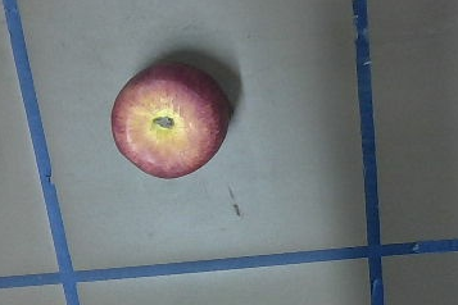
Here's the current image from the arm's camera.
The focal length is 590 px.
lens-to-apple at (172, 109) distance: 37 cm.
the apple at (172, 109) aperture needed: 7 cm.
